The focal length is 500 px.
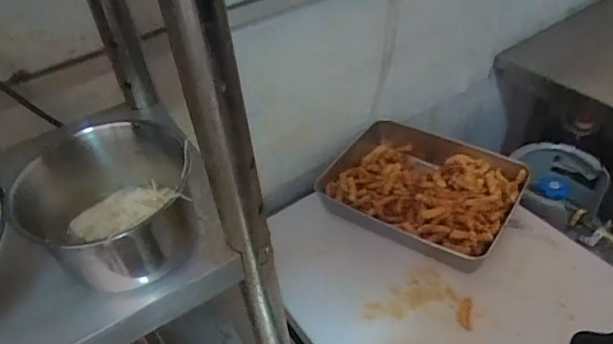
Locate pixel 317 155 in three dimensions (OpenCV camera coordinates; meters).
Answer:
(0.021, -0.030, 0.912)

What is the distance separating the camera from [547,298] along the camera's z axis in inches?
27.87

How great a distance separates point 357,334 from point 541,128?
84.8 centimetres

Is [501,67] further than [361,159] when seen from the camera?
Yes

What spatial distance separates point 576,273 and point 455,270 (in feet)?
0.594

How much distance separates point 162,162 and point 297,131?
17.11 inches

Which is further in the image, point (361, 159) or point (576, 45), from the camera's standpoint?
point (576, 45)

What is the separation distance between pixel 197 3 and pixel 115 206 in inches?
9.08

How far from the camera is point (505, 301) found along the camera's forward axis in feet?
2.316

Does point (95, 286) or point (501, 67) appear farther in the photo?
point (501, 67)

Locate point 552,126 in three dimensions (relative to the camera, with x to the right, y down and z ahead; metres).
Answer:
(0.627, -0.117, 1.265)

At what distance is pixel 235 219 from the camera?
0.390 meters

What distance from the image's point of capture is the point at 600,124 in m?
1.212

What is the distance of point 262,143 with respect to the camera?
0.861m

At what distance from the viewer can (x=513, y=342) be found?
0.657 m

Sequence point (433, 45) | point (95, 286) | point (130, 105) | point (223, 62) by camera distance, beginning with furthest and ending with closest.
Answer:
point (433, 45) → point (130, 105) → point (95, 286) → point (223, 62)

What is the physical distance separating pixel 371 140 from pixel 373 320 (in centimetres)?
33.5

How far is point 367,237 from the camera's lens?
2.637 ft

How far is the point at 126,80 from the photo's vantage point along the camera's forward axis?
1.791ft

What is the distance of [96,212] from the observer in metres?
0.430

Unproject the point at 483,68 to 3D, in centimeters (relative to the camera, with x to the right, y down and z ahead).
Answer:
(39.1, -22.9, 109.6)

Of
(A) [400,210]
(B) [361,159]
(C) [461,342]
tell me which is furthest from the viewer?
(B) [361,159]

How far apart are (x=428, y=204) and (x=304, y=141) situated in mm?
241
